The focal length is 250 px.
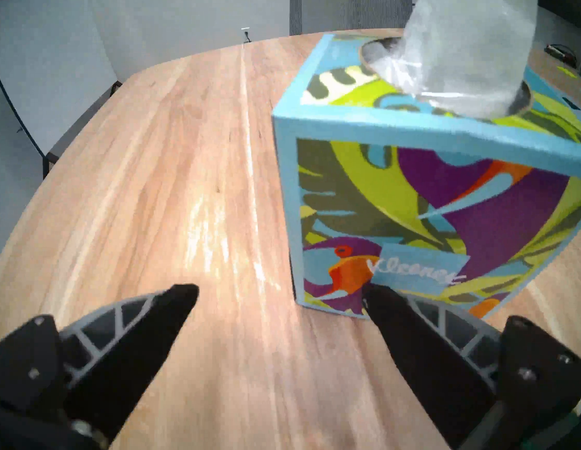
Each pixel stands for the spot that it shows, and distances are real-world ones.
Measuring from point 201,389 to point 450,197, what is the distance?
157mm

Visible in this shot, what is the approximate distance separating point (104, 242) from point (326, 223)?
221 millimetres

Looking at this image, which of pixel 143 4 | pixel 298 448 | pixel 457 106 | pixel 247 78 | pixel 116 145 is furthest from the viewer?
pixel 143 4

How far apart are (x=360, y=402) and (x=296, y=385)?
3.5 centimetres

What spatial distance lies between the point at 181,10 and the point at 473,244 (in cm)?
267.9

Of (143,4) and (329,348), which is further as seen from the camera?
(143,4)

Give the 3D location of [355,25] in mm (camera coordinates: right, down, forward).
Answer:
(247, -738, 840)

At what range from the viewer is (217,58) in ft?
1.899

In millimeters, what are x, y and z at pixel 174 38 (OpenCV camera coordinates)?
(-1015, -1654, 1945)

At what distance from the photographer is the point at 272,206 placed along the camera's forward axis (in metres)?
0.226

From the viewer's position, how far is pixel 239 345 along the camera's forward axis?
0.495 ft

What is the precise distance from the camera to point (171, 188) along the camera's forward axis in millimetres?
256

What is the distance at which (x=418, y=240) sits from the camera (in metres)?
0.092

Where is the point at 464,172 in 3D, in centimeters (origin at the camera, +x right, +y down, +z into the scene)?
(5.0, -1.5, 6.7)

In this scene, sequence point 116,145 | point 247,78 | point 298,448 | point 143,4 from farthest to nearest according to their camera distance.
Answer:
1. point 143,4
2. point 247,78
3. point 116,145
4. point 298,448

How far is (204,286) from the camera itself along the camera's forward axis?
0.589 feet

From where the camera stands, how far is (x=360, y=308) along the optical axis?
0.474 ft

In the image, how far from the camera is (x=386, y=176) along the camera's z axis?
0.075 meters

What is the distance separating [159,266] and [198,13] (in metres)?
2.550

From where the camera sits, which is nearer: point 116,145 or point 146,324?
point 146,324

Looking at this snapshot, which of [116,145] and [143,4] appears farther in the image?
[143,4]

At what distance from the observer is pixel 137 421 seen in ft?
0.401

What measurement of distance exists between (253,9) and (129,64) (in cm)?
124.2
